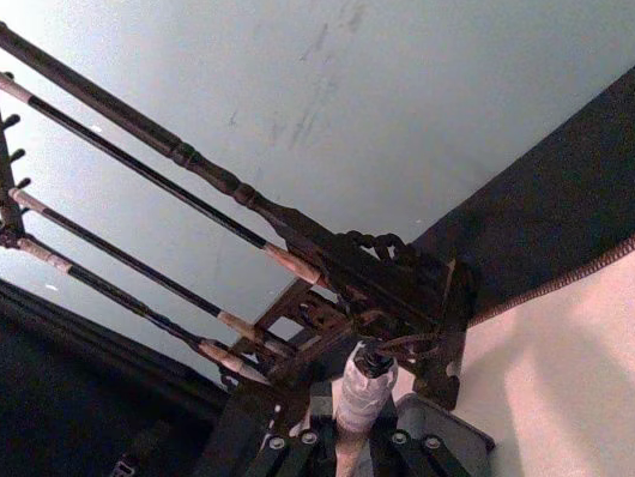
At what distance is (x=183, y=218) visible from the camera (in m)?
0.63

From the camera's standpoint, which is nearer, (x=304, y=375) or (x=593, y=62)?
(x=593, y=62)

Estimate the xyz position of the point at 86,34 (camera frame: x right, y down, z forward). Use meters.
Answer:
(-0.214, -0.189, 0.443)

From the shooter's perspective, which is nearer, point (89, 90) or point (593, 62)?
point (89, 90)

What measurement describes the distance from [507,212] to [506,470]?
189 mm

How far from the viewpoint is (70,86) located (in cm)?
25.6

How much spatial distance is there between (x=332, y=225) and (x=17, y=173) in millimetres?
489

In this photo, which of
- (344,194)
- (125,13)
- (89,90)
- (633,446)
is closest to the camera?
(633,446)

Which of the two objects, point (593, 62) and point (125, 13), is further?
point (125, 13)

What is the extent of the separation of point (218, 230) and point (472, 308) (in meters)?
0.39

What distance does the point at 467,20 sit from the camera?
31.4cm

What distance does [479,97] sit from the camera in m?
0.35

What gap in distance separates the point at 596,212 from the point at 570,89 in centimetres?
12.0

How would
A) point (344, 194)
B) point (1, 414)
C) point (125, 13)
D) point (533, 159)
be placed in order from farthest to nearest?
point (1, 414)
point (344, 194)
point (125, 13)
point (533, 159)

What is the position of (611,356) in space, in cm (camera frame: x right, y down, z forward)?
(11.7, 4.7, 18.3)

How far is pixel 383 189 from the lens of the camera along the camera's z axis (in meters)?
0.46

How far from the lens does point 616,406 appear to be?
0.17 metres

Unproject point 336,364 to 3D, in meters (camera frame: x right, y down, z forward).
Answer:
(0.020, 0.133, 0.491)

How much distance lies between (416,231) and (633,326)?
0.31 metres

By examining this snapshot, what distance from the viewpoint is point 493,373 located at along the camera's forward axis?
0.25 meters

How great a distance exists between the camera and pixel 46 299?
1091mm

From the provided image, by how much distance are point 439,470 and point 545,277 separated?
6.48 inches

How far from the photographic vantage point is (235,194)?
0.27m
